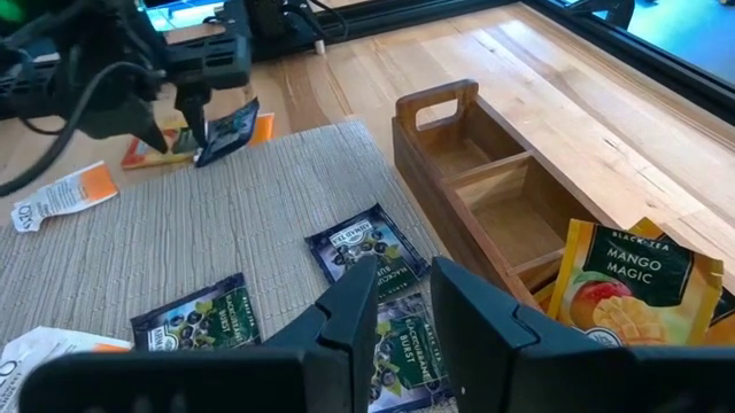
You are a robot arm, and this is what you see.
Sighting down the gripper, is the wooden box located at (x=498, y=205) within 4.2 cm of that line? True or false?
false
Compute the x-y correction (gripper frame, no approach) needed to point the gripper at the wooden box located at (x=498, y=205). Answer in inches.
right 3.1 in, down 1.5 in
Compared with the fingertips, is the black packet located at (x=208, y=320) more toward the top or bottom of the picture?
bottom
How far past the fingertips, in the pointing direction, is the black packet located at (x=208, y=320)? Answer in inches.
approximately 4.3 in
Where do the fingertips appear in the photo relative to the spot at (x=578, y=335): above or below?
above
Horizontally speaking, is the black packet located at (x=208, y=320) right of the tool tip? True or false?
false
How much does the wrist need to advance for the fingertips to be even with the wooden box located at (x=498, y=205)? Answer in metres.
approximately 0.160 m
